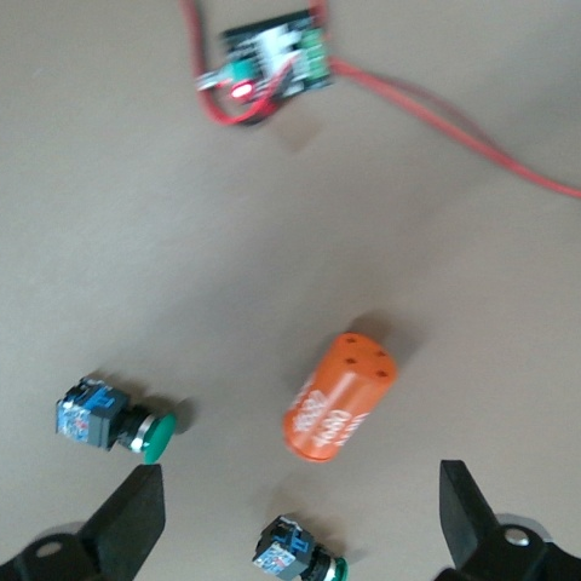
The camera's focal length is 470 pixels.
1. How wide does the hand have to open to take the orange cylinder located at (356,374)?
4.1 cm
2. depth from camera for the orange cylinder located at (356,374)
27.6 cm
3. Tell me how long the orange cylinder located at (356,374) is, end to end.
9.1 cm
